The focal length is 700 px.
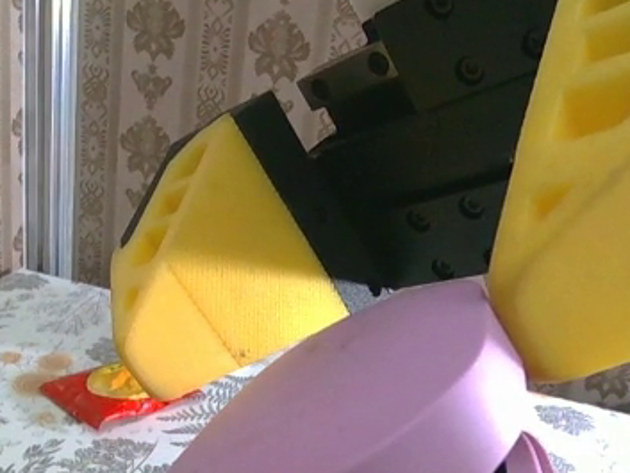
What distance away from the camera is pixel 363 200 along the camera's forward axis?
0.183m

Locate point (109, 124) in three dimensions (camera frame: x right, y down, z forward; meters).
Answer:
(-0.234, -0.128, 0.829)

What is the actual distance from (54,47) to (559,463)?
67.4cm

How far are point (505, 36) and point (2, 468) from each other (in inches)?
18.88

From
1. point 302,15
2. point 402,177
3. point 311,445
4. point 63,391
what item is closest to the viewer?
point 311,445

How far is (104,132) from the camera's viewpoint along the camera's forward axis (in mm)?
834

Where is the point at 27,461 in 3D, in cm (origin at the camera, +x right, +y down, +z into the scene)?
(-20.5, 16.1, 50.1)

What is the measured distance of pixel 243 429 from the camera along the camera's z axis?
8.5cm

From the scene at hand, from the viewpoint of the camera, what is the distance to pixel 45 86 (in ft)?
2.648

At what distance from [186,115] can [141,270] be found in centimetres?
68.0

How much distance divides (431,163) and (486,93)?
0.076 feet

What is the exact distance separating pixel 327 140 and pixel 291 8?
0.589 meters

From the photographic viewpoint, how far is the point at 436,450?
2.35 inches

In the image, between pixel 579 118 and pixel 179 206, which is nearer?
pixel 579 118

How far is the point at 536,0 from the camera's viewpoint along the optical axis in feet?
0.440

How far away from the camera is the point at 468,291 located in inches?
3.51

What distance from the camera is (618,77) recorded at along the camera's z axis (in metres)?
0.083

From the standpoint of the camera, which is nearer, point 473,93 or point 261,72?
point 473,93

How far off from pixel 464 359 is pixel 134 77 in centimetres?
79.3

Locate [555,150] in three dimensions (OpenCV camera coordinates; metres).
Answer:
(0.029, -0.010, 0.082)

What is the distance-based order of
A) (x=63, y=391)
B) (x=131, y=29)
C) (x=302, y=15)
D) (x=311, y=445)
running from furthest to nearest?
(x=131, y=29)
(x=302, y=15)
(x=63, y=391)
(x=311, y=445)

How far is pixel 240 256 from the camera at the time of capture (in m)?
0.155

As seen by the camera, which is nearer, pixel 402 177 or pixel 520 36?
pixel 520 36
